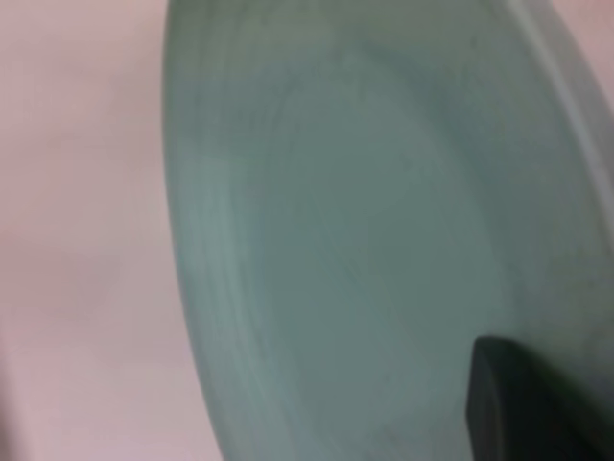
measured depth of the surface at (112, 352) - 32.5 centimeters
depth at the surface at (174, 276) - 33.5 centimeters
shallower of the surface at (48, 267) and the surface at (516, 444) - The surface at (516, 444)
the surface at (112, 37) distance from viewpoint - 40.3 centimeters
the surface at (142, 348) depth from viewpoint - 32.3 centimeters
